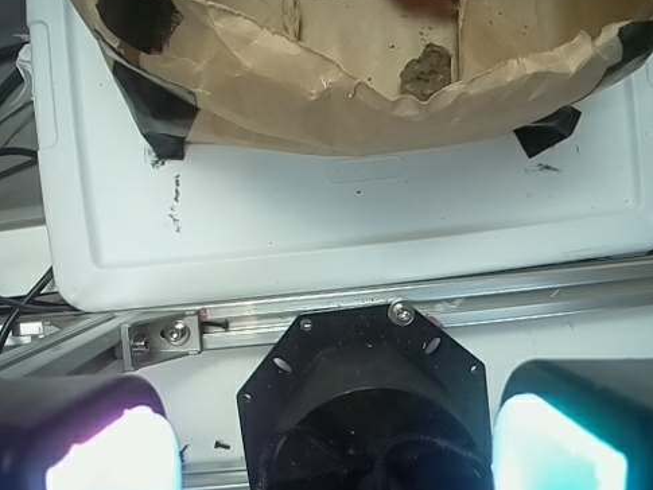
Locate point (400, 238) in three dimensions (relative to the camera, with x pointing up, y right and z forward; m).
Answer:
(0.004, 0.046, 0.279)

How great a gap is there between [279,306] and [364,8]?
0.639 ft

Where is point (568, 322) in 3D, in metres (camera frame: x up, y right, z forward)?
(-0.049, 0.153, 0.276)

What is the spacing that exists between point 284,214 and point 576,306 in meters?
0.193

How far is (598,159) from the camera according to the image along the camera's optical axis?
0.278 metres

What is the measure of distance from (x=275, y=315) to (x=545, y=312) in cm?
17.0

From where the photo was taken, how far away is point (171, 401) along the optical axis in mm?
281

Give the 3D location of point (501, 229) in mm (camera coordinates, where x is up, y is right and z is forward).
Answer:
(10, 109, 275)

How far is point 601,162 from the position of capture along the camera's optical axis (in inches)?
10.95

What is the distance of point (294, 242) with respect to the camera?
11.10 inches

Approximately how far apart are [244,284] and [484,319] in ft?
0.500

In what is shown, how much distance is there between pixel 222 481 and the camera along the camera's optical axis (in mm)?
276

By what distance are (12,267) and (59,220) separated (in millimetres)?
57

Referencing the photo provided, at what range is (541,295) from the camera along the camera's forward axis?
10.89 inches

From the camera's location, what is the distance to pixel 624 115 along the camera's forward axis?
279mm

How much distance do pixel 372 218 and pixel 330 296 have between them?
56 mm

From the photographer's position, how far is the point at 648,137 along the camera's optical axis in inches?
10.89

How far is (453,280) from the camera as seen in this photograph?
0.277 meters
